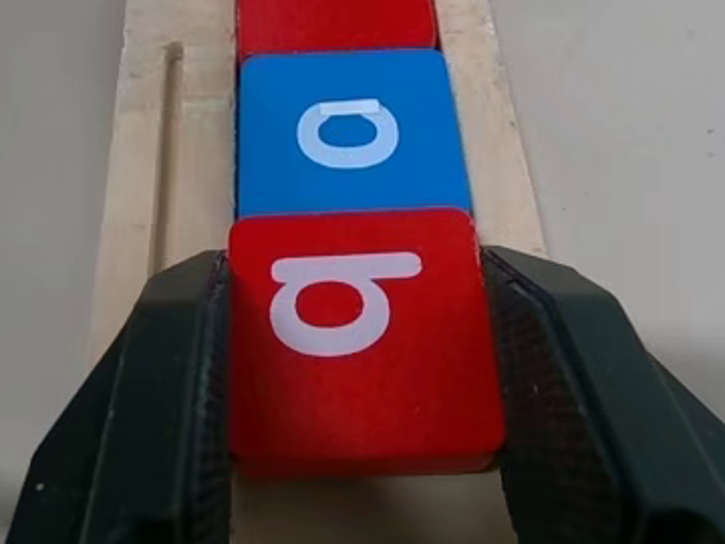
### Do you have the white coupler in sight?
no

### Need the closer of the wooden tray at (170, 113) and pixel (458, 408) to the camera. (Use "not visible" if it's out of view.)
pixel (458, 408)

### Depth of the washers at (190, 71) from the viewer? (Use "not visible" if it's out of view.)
not visible

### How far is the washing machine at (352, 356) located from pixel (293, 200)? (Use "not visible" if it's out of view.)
not visible

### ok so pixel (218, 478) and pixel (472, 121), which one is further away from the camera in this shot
pixel (472, 121)

